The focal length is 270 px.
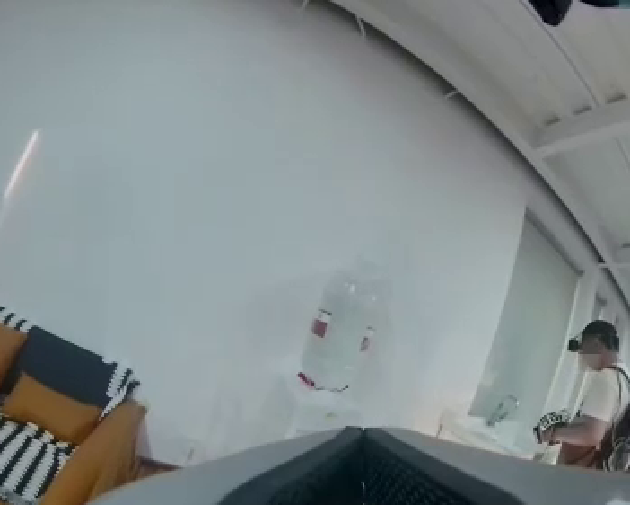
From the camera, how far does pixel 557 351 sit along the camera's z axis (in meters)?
2.052

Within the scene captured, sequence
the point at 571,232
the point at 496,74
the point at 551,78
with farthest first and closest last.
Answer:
the point at 571,232
the point at 496,74
the point at 551,78

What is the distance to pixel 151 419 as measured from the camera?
972 mm

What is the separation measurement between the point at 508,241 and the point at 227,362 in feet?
6.339

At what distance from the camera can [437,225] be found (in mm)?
1455

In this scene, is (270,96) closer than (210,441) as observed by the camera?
No

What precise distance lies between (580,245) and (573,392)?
1735 millimetres

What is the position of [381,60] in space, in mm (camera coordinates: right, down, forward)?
(357, -1177, 1481)

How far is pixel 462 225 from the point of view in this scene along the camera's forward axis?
151.6cm

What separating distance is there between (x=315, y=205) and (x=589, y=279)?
3356 mm

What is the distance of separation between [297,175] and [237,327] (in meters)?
0.725

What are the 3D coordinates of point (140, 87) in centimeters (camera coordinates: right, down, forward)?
(-81.2, -77.4, 111.2)

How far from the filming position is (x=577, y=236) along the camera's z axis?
2022 mm

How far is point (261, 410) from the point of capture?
3.592 feet

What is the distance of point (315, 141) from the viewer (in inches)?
51.35

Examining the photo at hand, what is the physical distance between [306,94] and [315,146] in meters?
0.294

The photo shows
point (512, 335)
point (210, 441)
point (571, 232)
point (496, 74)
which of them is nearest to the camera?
point (210, 441)

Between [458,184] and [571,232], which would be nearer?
[458,184]

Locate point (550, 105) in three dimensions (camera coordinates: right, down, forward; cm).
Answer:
(154.5, -110.1, 138.0)

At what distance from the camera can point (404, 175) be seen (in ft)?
4.677

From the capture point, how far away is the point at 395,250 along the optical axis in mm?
1359

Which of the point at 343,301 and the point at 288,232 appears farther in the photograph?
the point at 288,232

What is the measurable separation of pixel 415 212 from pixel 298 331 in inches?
34.46
